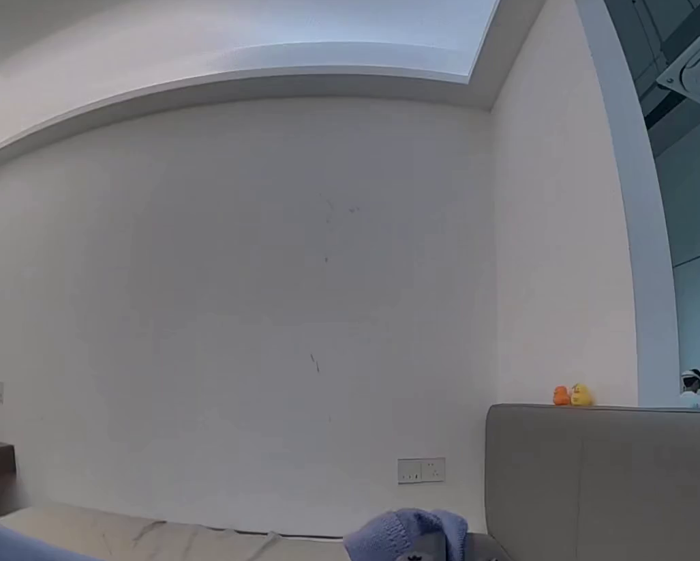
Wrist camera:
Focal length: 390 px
What's the camera-distance offset of point <203, 126> beyond point <596, 548> (cm)? Just the number.
132.0

Along the viewing direction, how far away is point <467, 134> (cm)? Just the number.
165.5

Work out how far point <547, 446> is from the camera's viewpoint. [cm] Just the number.
72.6

So how far away from us is point <161, 551> in this picture (cm)? Just the number.
98.8

Depth estimate for point <631, 294>, please. [cm] Just the number.
58.6

How far does the camera sit from point <243, 122> (cm)? Just the number.
175.4

Based on this photo, what's the distance between point <203, 126> and point <467, 134> (cm)? Just the number.
122.7

